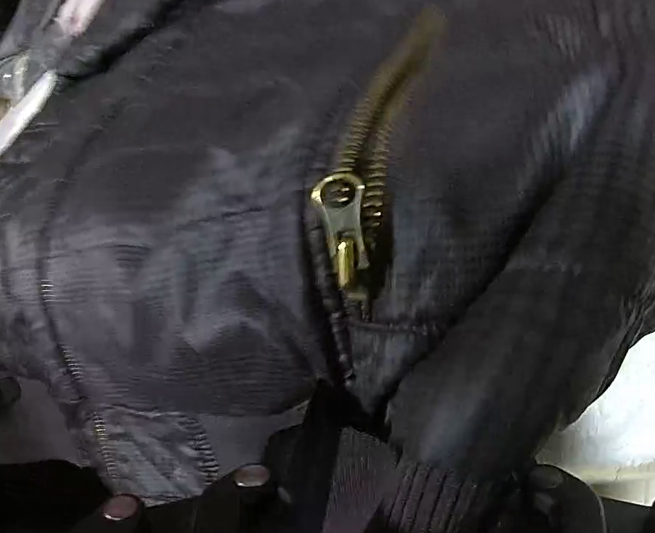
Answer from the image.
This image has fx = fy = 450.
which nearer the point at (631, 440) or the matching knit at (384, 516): the matching knit at (384, 516)
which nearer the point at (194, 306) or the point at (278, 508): the point at (278, 508)
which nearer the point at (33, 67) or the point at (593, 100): the point at (593, 100)
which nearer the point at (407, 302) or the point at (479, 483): the point at (479, 483)
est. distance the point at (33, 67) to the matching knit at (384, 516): 94.1 cm
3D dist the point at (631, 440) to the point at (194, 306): 15.8 cm
